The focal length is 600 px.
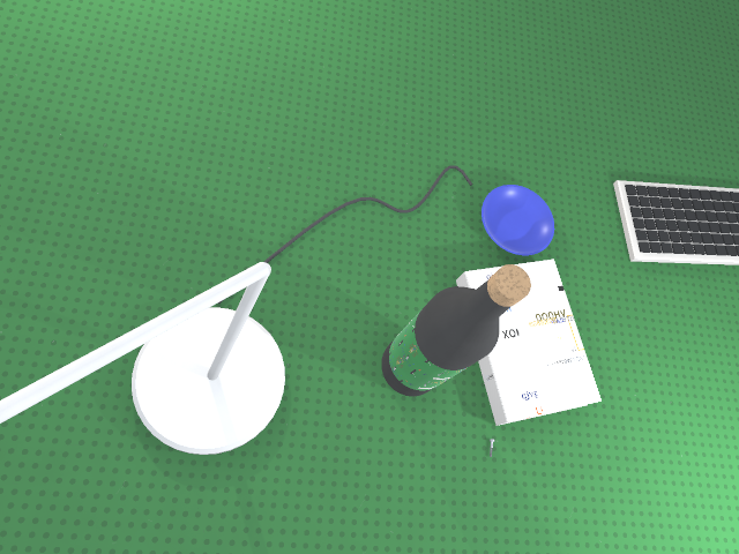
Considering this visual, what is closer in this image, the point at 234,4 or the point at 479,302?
the point at 479,302

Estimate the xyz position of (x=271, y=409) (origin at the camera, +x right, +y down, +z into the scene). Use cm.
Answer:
(-10.9, 14.8, 67.1)

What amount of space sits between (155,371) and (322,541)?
26.1 centimetres

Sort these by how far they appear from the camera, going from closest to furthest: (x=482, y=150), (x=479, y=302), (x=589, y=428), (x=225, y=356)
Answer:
(x=479, y=302) → (x=225, y=356) → (x=589, y=428) → (x=482, y=150)

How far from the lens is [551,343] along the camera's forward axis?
2.480 feet

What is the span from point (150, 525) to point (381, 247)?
0.42m

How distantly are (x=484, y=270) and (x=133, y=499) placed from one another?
486 mm

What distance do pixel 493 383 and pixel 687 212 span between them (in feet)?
1.45

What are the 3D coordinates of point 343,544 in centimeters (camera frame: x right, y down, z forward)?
(-2.8, 29.3, 65.3)

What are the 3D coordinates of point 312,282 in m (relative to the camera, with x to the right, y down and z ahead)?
(-0.072, 0.007, 0.754)

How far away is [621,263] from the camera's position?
86.3 cm

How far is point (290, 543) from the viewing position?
2.108ft

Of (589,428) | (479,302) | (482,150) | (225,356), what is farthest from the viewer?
(482,150)

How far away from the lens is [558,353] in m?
0.75

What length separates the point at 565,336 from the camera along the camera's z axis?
0.76m

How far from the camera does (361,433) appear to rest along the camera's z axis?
69.9 centimetres

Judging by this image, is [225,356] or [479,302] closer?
[479,302]

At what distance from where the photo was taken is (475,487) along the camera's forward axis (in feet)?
2.31

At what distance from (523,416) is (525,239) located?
257mm

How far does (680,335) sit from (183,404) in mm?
676

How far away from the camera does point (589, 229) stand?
0.87 meters

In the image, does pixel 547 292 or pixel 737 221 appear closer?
pixel 547 292

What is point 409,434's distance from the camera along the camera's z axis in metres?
0.71
